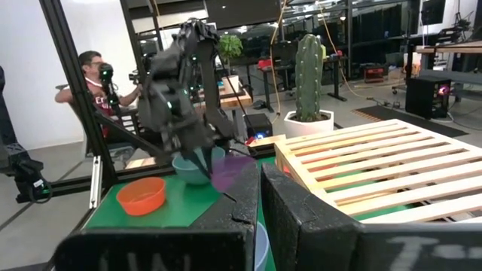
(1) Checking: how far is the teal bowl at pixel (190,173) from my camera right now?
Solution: 61.1 cm
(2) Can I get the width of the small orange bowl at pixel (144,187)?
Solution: 10.3 cm
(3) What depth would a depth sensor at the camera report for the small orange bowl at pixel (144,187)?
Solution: 62.1 cm
